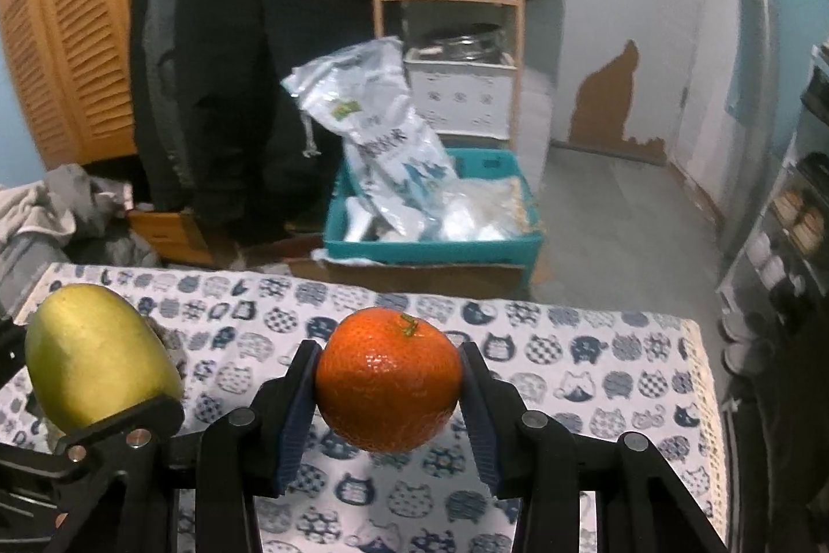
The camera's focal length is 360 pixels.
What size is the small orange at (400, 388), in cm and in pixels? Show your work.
True span ≈ 4.2 cm
Edge pixels: (324, 350), (451, 413)
Span in the image = √((451 - 324)² + (413 - 350)²) = 142 px
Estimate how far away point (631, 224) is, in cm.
105.9
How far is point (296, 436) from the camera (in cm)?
8.1
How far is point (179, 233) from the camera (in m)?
0.906
